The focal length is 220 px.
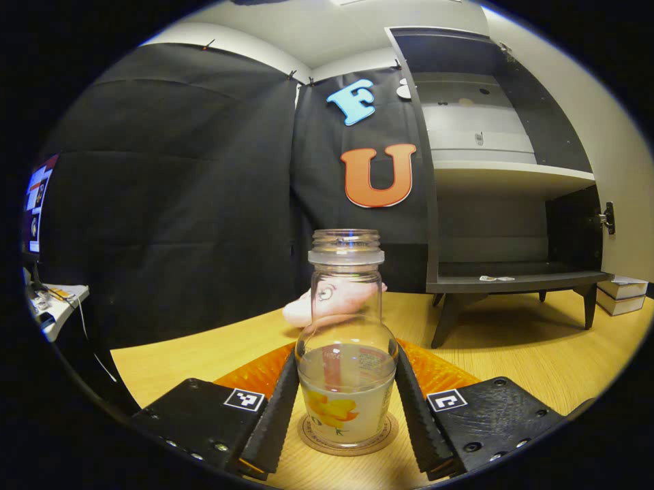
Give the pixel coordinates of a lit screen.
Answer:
(35, 203)

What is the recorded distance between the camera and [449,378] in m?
0.075

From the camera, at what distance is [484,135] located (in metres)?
0.441

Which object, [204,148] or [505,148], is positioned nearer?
[505,148]

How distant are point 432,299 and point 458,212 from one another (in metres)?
0.289

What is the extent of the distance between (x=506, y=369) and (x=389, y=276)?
59.0 centimetres

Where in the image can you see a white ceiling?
(300, 27)

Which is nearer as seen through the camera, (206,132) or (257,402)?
(257,402)

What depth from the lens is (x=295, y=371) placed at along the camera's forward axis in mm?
108

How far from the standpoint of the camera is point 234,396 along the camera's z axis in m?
0.065

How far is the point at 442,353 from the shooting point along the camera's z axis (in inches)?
11.20

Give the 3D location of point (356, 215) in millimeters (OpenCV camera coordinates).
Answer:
(114, -131, 834)

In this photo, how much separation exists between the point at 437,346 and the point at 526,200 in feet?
1.528

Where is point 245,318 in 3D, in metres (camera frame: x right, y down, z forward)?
(-0.326, 0.323, 0.769)

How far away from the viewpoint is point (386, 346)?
0.329ft

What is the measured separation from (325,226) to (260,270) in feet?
1.089

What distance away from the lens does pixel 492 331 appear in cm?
31.5

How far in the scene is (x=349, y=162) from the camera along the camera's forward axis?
2.850 ft

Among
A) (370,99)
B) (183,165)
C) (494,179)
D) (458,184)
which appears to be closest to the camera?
(494,179)

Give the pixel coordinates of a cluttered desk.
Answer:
(58, 300)
